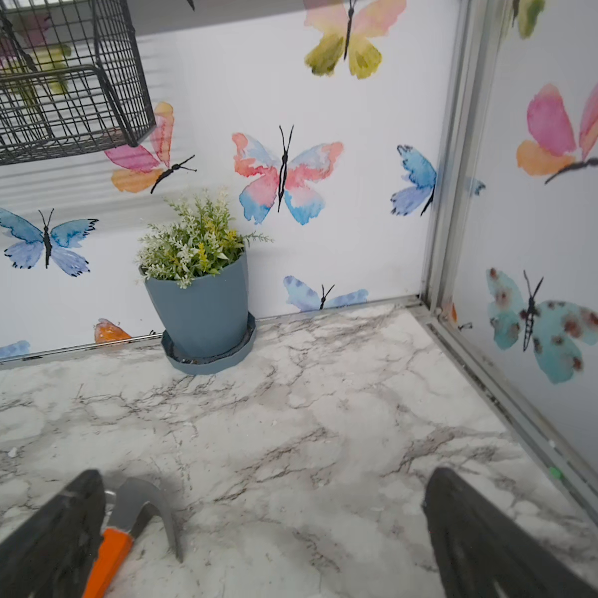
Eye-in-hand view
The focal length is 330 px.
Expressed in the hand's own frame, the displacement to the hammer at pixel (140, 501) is 10.7 centimetres to the left, 20.2 centimetres down and 13.0 centimetres forward.
